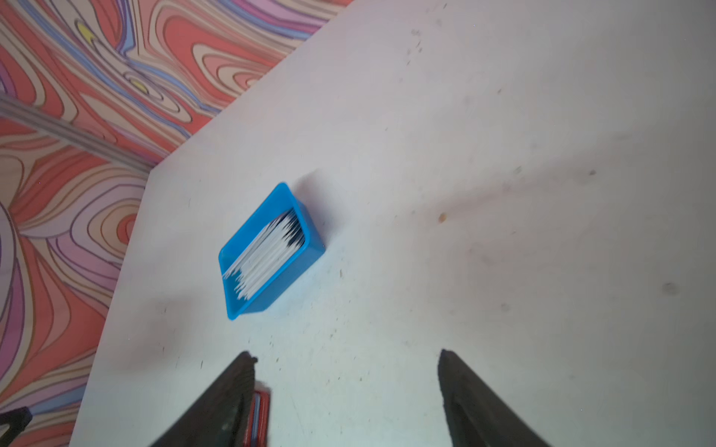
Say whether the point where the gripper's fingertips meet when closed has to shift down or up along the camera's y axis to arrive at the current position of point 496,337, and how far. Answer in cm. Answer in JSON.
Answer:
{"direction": "down", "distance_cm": 2.1}

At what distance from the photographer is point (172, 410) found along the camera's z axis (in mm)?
345

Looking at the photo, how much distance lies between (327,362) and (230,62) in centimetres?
56.9

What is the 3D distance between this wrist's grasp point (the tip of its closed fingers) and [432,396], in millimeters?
123

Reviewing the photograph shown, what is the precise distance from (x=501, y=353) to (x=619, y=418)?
0.054m

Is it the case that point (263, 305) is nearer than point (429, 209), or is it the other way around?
point (429, 209)

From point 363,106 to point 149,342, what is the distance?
510mm

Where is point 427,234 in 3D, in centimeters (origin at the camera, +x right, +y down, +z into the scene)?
(7.2, 1.0, 21.3)

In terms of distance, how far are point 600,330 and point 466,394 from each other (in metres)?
0.127

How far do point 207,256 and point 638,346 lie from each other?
470mm

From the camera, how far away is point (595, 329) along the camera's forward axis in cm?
14.2

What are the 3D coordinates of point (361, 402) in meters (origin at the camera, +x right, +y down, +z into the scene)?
(0.015, 0.137, 0.203)

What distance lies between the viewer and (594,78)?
177 mm

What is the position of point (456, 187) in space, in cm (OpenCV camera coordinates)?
(9.5, -2.7, 21.0)

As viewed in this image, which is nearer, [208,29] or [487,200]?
[487,200]

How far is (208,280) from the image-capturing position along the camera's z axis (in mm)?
392

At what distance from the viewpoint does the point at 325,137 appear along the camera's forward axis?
0.329m

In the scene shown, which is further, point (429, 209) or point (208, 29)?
point (208, 29)

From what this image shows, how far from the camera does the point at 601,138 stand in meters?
0.165

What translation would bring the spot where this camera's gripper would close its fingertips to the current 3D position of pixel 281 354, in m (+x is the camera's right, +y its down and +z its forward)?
(-0.064, 0.080, 0.170)

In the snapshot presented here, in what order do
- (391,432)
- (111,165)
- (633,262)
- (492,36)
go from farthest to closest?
(111,165) > (492,36) > (391,432) > (633,262)

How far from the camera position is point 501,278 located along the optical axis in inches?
6.85

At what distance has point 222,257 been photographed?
0.315 meters

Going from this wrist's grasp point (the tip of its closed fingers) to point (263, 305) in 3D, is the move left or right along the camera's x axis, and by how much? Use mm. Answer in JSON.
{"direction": "left", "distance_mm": 88}

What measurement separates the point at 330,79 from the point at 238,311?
313 mm

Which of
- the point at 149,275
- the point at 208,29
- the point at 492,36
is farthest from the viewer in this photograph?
the point at 149,275

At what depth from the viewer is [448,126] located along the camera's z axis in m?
0.232
